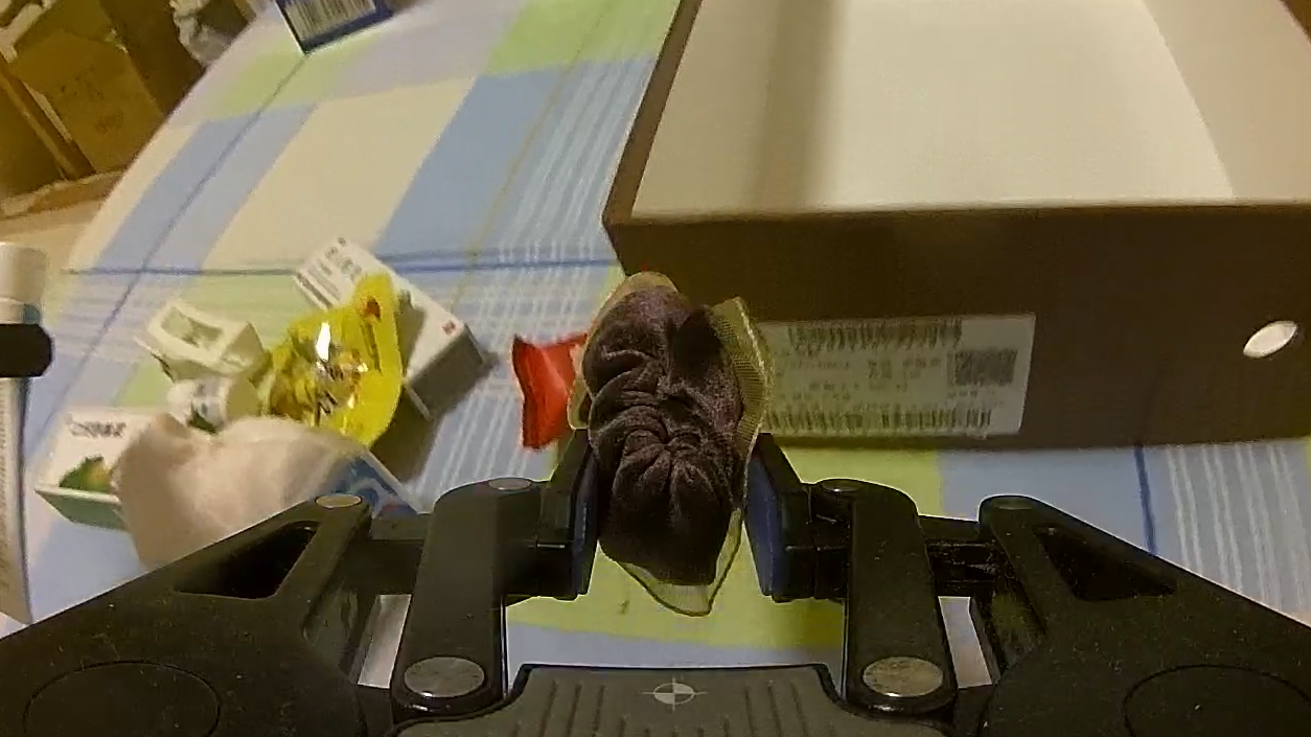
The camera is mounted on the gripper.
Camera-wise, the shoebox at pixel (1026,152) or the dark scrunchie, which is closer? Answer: dark scrunchie
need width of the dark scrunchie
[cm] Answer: 2.4
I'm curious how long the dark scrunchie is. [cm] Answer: 5.2
